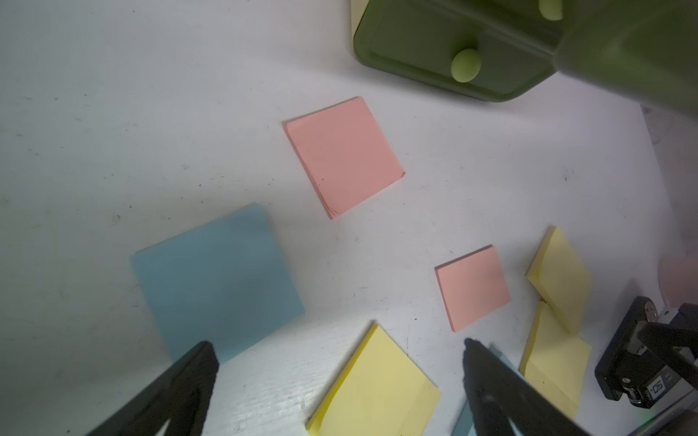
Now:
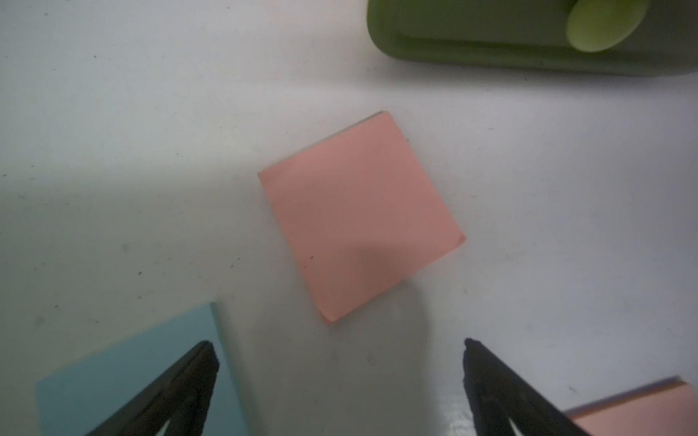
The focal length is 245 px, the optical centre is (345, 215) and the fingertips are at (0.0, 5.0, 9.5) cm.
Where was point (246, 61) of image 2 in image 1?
[265, 44]
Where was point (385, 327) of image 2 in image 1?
[364, 221]
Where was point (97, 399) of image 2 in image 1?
[182, 268]
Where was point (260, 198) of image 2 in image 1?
[284, 139]
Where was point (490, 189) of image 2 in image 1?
[415, 149]
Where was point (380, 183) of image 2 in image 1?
[359, 139]
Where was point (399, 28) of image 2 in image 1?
[372, 48]
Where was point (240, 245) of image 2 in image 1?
[273, 170]
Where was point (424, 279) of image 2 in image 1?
[383, 196]
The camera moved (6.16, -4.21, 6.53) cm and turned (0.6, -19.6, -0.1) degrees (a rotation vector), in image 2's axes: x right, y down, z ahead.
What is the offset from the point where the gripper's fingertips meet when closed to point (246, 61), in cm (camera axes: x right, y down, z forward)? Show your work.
In image 1: (265, 44)
Lens distortion: small
Without the rotation = (265, 44) rotated by (-0.6, 19.6, 0.1) degrees = (352, 56)
Parallax in x = 352 − 246 = 106 px
Pixels from centre = 352 − 345 = 7 px
Depth = (focal length × move right − pixels from centre × move ahead) / parallax = (245 × 6.16 − 7 × 6.53) / 106 = (1509.2 − 45.71) / 106 = 1463.49 / 106 = 13.8 cm
Right of the camera ≈ -5.6 cm
Down from the camera ≈ -8.1 cm
Offset = (right, down, depth) − fingertips = (-5.6, -8.1, 13.8) − (0.0, 5.0, 9.5) = (-5.6, -13.1, 4.3) cm
Would the fingertips close on that exact spot? no
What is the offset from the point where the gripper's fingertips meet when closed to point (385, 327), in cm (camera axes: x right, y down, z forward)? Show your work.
In image 1: (364, 221)
Lens distortion: small
Without the rotation = (364, 221) rotated by (-0.6, 19.6, 0.1) degrees = (454, 224)
Parallax in y = 224 − 327 = -103 px
Pixels from centre = 224 − 215 = 9 px
Depth = (focal length × move down − pixels from centre × move ahead) / parallax = (245 × (-4.21) − 9 × 6.53) / (-103) = (-1031.45 − 58.77) / (-103) = -1090.22 / (-103) = 10.6 cm
Right of the camera ≈ 1.7 cm
Down from the camera ≈ 4.6 cm
Offset = (right, down, depth) − fingertips = (1.7, 4.6, 10.6) − (0.0, 5.0, 9.5) = (1.7, -0.4, 1.1) cm
Would the fingertips close on that exact spot? maybe
